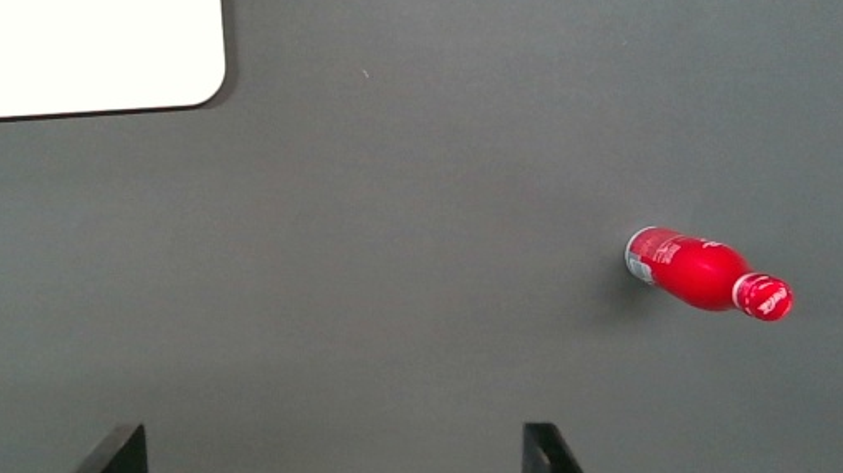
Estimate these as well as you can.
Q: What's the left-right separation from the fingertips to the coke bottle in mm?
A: Right by 244 mm
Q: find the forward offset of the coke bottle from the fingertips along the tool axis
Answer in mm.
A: 292 mm
